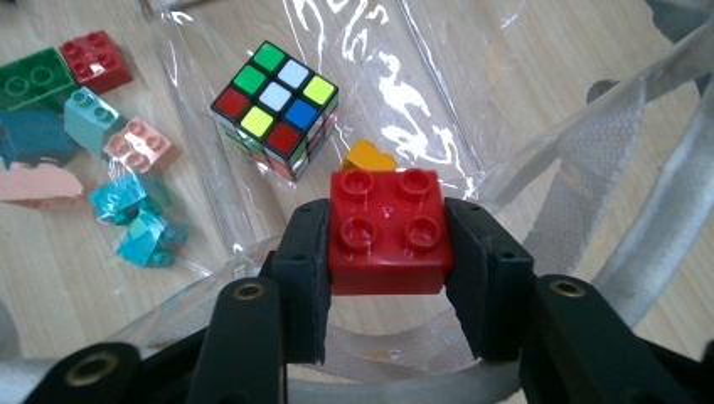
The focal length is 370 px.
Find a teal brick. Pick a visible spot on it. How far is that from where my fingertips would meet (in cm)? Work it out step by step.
Where the fingertips would meet: pixel (385, 223), depth ~ 11.2 cm
Teal brick: pixel (95, 122), depth ~ 23.1 cm
Ahead = object depth - fingertip depth = 23.1 - 11.2 = 11.9 cm
Right of the fingertips ~ -17.5 cm
Down from the fingertips ~ -5.8 cm
Distance = sqrt(ahead**2 + right**2 + down**2) = sqrt(11.9**2 + (-17.5)**2 + (-5.8)**2) = 21.9 cm
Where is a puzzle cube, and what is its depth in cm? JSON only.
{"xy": [273, 108], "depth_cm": 21.6}
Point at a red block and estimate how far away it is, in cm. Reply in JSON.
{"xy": [389, 258], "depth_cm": 9.3}
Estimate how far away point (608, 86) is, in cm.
31.4
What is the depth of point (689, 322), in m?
0.281
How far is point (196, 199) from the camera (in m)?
0.258
